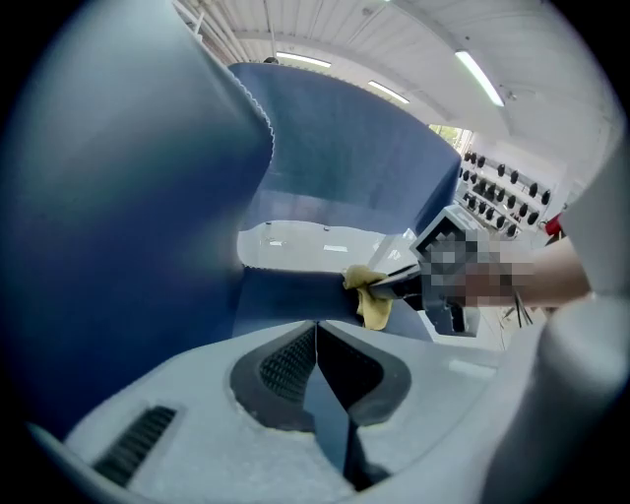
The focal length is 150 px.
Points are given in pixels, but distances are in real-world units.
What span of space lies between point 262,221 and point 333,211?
17.9cm

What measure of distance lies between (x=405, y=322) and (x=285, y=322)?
9.73 inches

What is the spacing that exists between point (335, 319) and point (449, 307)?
0.174 m

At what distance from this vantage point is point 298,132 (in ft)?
0.756

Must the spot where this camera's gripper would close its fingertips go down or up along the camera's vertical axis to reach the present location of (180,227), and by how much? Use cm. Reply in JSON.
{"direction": "up", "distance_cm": 7.0}

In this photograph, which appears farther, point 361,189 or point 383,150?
point 361,189

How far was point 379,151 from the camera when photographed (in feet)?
0.891

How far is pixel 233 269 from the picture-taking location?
0.208 metres

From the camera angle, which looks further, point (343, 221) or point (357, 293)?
point (343, 221)

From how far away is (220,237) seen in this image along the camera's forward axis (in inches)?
6.15

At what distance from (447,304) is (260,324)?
0.831 ft

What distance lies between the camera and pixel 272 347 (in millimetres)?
68

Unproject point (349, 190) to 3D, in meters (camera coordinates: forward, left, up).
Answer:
(0.334, -0.082, 0.141)

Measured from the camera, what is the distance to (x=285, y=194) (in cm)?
31.6

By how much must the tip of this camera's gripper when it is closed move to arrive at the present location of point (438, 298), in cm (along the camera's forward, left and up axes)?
(3.2, -13.8, -0.5)

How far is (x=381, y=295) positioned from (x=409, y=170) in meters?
0.314

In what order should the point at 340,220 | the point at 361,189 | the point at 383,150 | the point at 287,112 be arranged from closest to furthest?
the point at 287,112 → the point at 383,150 → the point at 361,189 → the point at 340,220

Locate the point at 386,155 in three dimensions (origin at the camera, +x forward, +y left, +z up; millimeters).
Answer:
(279, -158, 211)

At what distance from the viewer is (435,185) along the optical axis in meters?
0.349

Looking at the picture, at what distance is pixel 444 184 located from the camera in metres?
0.342

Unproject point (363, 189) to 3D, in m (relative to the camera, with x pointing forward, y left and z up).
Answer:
(0.337, -0.118, 0.147)

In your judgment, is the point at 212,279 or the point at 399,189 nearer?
the point at 212,279

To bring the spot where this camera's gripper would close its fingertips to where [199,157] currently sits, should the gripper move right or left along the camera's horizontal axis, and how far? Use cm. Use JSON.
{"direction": "left", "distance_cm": 10.3}

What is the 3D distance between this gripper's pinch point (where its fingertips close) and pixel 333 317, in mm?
152

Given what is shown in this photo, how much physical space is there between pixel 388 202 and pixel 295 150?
275 millimetres

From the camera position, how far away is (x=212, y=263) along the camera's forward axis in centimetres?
14.1

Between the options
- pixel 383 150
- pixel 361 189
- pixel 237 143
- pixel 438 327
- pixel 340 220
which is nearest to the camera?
pixel 237 143
